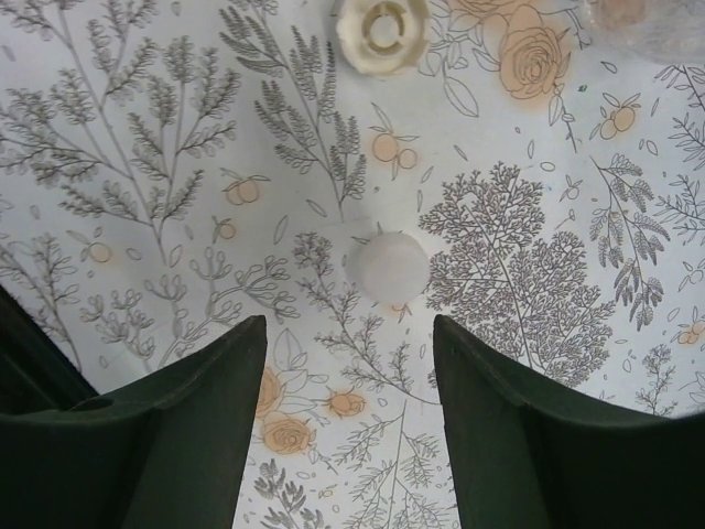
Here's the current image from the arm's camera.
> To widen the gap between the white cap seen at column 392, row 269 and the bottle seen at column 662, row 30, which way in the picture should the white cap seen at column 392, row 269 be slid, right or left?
Left.
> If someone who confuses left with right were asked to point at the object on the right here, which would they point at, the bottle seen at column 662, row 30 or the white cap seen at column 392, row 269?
The white cap.
